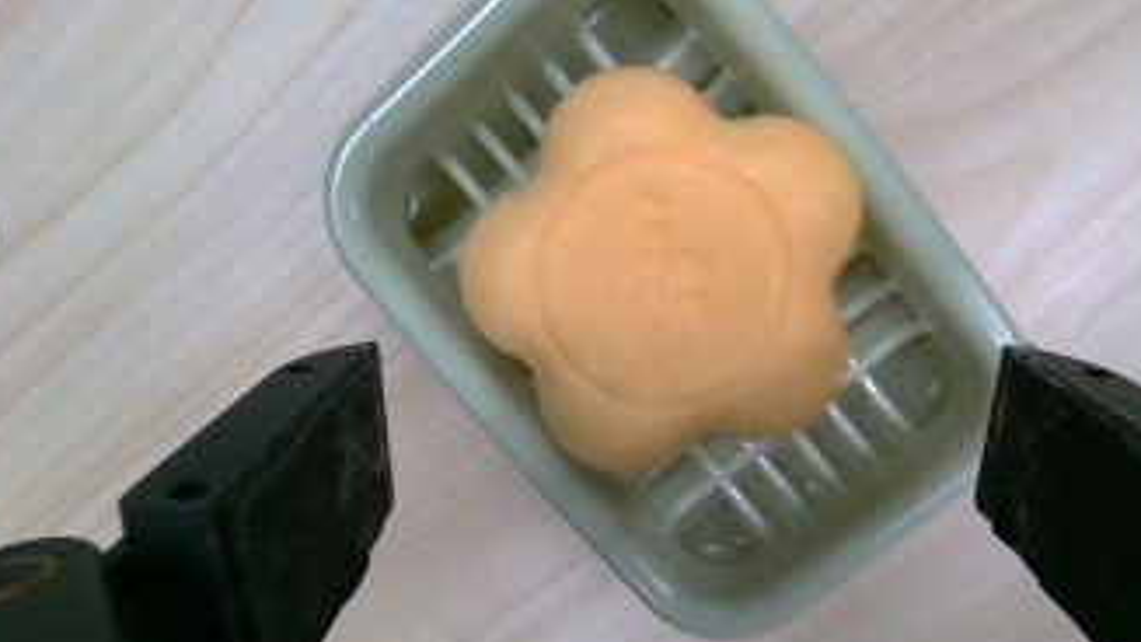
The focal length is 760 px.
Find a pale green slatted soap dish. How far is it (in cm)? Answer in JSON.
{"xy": [734, 532], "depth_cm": 15.4}
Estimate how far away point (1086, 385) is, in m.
0.086
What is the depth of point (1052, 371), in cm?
8.9
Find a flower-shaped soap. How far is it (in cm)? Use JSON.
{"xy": [650, 266], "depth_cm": 10.1}
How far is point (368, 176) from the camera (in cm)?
13.5
